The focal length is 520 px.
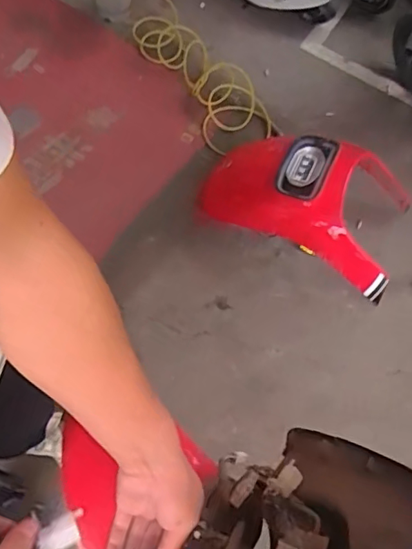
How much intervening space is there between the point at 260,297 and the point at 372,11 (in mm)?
1209

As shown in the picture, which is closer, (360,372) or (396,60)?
(360,372)

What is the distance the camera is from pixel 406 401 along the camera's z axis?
1.348m

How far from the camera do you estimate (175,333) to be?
54.76 inches

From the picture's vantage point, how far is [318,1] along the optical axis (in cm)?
165.0

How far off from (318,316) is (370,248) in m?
0.362

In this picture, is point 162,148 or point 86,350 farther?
point 162,148

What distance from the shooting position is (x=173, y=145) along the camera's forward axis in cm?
161.2

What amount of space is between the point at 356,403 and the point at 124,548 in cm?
91.1

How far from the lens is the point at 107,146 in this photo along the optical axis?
1.538m

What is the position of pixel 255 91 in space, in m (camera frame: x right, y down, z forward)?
(0.158, -0.595, 1.648)

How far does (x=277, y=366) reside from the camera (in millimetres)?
1349

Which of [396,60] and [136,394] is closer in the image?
[136,394]

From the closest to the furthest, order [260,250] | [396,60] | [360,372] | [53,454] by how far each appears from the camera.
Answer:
[53,454], [360,372], [260,250], [396,60]

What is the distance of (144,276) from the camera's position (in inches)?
58.11

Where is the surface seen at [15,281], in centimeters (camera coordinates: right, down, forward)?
(-13.0, 0.4, 36.9)

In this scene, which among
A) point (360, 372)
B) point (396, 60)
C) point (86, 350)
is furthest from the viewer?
point (396, 60)

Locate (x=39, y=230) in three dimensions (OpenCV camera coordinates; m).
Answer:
(-0.113, -0.030, 0.364)

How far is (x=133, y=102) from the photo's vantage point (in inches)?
65.40

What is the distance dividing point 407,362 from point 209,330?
55.3 cm

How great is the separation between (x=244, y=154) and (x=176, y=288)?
446mm

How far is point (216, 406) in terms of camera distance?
4.431ft

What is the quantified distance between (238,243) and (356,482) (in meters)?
1.039
